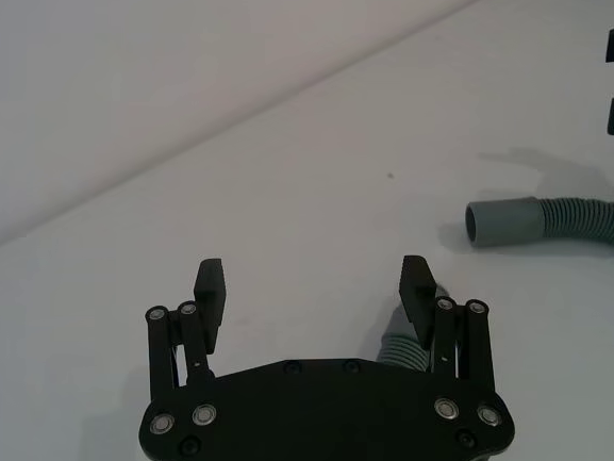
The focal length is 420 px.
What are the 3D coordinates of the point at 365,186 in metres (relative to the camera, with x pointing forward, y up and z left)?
(0.303, 0.032, -0.042)

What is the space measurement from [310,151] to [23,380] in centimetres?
24.0

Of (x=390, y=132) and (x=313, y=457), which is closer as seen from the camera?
(x=313, y=457)

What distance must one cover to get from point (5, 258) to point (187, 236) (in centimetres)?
11.4

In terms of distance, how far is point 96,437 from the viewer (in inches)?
7.25

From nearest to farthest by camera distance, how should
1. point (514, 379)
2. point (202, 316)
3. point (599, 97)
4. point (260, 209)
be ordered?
point (202, 316) → point (514, 379) → point (260, 209) → point (599, 97)

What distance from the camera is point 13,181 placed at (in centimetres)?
28.1

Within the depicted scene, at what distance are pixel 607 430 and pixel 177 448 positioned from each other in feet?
0.612

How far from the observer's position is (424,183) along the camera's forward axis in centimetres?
30.6

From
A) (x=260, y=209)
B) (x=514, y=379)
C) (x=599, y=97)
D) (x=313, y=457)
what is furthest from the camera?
(x=599, y=97)

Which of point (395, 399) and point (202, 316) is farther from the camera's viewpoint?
point (202, 316)

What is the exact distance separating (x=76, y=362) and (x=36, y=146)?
0.522 ft

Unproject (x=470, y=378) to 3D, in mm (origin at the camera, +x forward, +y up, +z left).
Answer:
(112, -39, -43)

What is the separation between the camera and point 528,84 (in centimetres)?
42.9

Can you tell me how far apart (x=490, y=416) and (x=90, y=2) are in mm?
309

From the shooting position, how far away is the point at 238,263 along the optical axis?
9.95 inches

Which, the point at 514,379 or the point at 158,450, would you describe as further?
the point at 514,379

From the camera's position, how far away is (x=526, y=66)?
0.462 meters

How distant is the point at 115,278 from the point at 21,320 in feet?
0.170

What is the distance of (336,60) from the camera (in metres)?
0.451

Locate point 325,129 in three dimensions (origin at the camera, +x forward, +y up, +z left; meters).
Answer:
(0.364, 0.088, -0.016)

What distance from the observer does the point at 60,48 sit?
26.1 cm

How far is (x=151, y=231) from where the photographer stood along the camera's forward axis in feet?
0.899
